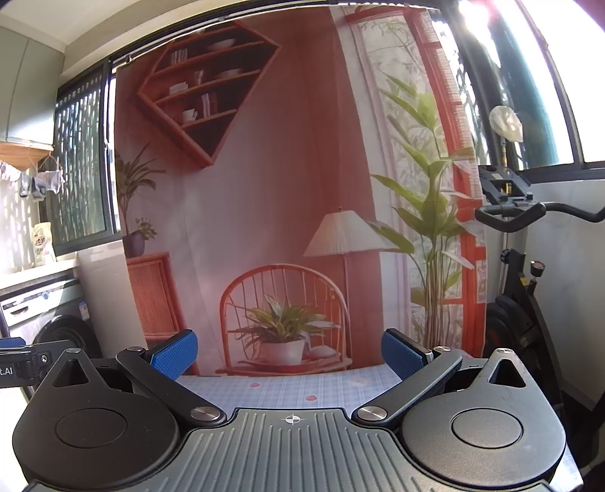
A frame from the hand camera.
In this picture, how far from the camera is the exercise bike at (519, 274)? Not visible? Then just say null.
711mm.
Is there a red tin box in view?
No.
What depth would a depth sensor at the camera report for the spot at (287, 243)?
813mm.
Which one is deeper in the image, the spot at (148, 425) or the spot at (216, 73)?
The spot at (216, 73).
